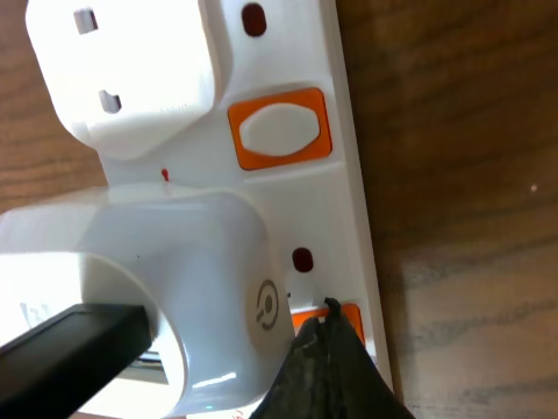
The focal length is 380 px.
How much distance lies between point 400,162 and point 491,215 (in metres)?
0.028

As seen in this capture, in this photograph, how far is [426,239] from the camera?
103 mm

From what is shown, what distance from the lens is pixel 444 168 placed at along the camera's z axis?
3.77 inches

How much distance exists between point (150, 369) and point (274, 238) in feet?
0.124

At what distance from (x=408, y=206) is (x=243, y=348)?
0.197 feet

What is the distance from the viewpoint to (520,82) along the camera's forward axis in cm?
8.4

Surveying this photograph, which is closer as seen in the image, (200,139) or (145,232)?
(145,232)

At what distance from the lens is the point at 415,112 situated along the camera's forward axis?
0.094m

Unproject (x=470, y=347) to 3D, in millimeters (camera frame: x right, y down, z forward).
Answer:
(57, 41, 109)

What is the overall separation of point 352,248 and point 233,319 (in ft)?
0.125

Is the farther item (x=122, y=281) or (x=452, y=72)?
(x=452, y=72)

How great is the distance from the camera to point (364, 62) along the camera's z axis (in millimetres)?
95

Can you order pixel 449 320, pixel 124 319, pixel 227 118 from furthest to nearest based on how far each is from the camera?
pixel 449 320, pixel 227 118, pixel 124 319

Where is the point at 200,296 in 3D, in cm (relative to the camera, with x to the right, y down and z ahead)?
(-1.3, 1.5, 6.6)

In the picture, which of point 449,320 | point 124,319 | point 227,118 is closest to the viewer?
point 124,319

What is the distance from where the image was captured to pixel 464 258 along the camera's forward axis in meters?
0.101

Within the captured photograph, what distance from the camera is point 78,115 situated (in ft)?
0.314

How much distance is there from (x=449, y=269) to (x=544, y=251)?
0.024m

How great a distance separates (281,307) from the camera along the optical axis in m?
0.079

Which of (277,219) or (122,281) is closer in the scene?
(122,281)

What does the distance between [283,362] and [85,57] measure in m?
0.081

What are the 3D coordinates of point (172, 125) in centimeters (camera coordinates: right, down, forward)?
(-2.4, -2.0, 8.9)

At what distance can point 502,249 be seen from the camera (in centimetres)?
9.7
